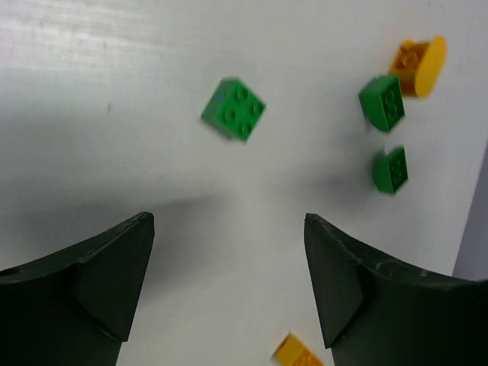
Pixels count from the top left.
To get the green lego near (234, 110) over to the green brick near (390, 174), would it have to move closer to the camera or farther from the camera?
Farther.
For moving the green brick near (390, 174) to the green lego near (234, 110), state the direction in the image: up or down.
Up.
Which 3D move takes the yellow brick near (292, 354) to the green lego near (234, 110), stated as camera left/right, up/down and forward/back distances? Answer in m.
Left by 0.060 metres, up by 0.228 metres, back by 0.122 metres.
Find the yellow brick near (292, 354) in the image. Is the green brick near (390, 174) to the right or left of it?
Right.
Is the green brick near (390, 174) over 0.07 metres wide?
No.
